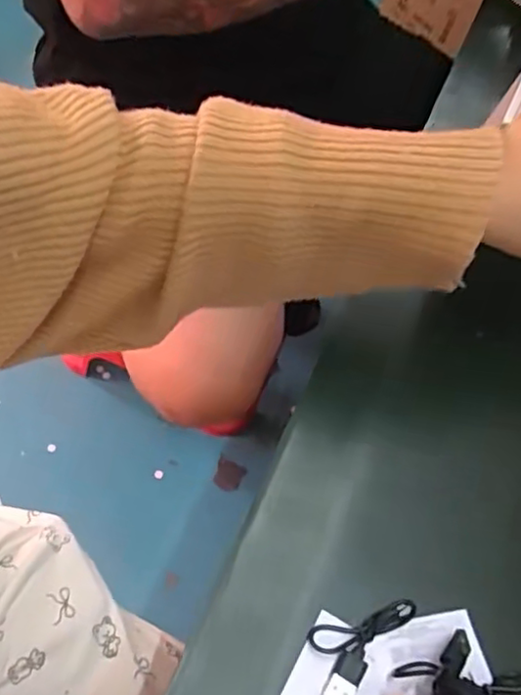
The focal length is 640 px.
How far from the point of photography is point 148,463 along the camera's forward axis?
113.5 centimetres

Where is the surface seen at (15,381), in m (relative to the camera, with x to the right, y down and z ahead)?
(-0.473, 0.069, 1.156)

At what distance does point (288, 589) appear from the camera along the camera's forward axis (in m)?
0.334

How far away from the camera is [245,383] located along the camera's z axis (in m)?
0.708

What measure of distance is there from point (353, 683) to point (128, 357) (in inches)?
17.86

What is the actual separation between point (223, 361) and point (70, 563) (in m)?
0.303

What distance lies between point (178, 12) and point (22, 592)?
467 mm

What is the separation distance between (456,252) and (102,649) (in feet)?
1.091

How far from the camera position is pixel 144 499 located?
110.5 cm

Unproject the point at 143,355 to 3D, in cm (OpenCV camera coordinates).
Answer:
(-13.4, 1.2, 69.4)

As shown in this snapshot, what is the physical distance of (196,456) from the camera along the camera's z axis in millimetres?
1167

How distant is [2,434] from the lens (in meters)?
1.105

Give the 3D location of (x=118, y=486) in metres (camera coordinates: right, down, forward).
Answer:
(-0.262, 0.255, 1.110)

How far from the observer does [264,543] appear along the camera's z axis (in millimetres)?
342

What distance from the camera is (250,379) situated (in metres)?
0.706

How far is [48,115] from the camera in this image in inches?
12.05
